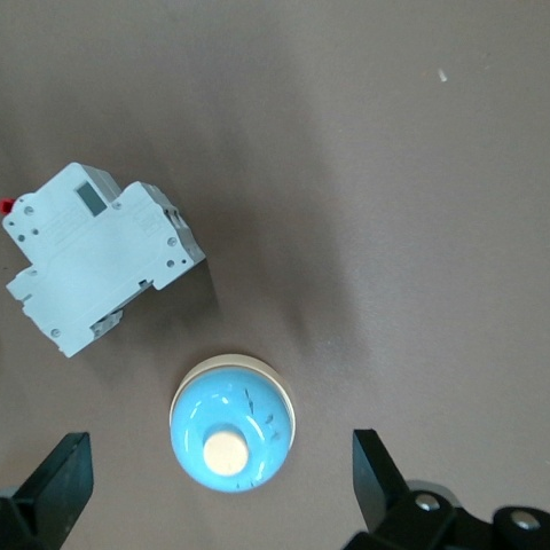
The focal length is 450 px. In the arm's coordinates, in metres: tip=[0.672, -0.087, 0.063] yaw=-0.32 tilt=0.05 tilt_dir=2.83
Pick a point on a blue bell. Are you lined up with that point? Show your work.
Blue bell: at (229, 437)
Spot straight below the gripper: (230, 401)
Error right in the image ~ 0.000 m
Error up in the image ~ -0.014 m
Image right, in the arm's axes = (cos(yaw), sin(yaw)) = (cos(-0.32), sin(-0.32)) = (0.949, -0.315)
Image up, in the arm's axes = (-sin(yaw), cos(yaw)) = (0.315, 0.949)
Move = error right * image right + error up * image up = 0.000 * (0.949, -0.315) + (-0.014) * (0.315, 0.949) = (-0.004, -0.013) m
Target = tip + move = (0.672, -0.087) + (-0.004, -0.013) = (0.668, -0.100) m
Distance to move = sqrt((-0.004)**2 + (-0.013)**2) = 0.014 m
Lined up (within 0.02 m)? 0.014 < 0.02, so yes
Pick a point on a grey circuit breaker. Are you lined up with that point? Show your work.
Grey circuit breaker: at (99, 252)
Spot straight below the gripper: (230, 401)
Error right in the image ~ -0.055 m
Error up in the image ~ 0.067 m
Image right, in the arm's axes = (cos(yaw), sin(yaw)) = (cos(-0.32), sin(-0.32)) = (0.949, -0.315)
Image up, in the arm's axes = (-sin(yaw), cos(yaw)) = (0.315, 0.949)
Move = error right * image right + error up * image up = -0.055 * (0.949, -0.315) + 0.067 * (0.315, 0.949) = (-0.031, 0.081) m
Target = tip + move = (0.672, -0.087) + (-0.031, 0.081) = (0.641, -0.006) m
Distance to move = sqrt((-0.031)**2 + 0.081**2) = 0.087 m
Lined up (within 0.02 m)? 0.087 >= 0.02, so no
